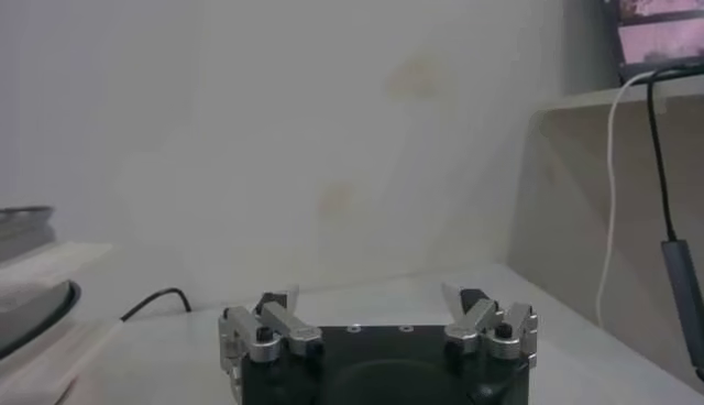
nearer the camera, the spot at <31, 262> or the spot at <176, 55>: the spot at <31, 262>
